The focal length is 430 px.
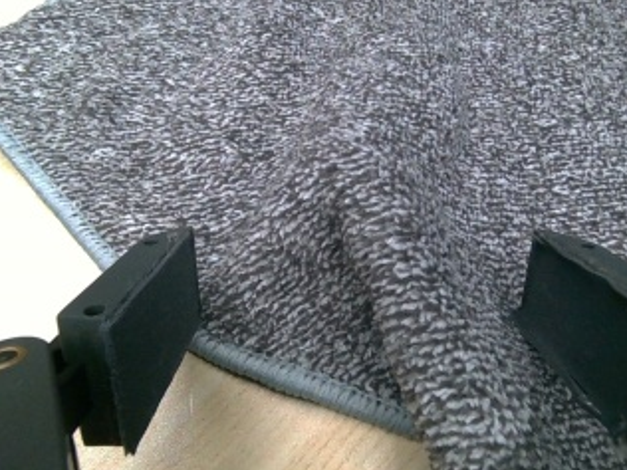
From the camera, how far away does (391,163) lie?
0.10 meters

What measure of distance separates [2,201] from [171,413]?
91 millimetres

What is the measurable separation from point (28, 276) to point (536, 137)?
0.541 ft

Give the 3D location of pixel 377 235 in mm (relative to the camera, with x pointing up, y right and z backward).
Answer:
(0, 13, -87)

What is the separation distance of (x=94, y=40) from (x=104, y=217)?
0.297 feet

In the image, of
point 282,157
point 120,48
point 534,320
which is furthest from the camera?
point 120,48

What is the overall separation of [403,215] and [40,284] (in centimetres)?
10.2

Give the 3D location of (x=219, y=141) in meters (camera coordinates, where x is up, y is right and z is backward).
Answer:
(0.029, -0.029, -0.135)

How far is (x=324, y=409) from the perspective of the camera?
0.304 feet

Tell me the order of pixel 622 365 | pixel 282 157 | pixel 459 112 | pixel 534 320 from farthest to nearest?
pixel 459 112
pixel 282 157
pixel 534 320
pixel 622 365

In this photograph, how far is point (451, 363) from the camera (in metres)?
0.07

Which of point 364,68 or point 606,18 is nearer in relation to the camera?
point 364,68

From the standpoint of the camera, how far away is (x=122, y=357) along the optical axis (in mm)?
65

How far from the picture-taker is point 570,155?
13.9 cm

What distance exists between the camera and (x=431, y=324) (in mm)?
78

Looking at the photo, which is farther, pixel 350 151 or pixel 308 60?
pixel 308 60

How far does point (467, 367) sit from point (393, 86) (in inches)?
3.35

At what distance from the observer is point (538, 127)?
14.8cm

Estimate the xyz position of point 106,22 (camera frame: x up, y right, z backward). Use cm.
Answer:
(8.4, -8.2, -17.1)

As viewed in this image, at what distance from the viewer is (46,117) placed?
0.469ft

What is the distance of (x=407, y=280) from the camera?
0.268ft

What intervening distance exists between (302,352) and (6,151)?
0.12m

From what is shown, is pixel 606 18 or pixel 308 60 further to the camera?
pixel 606 18
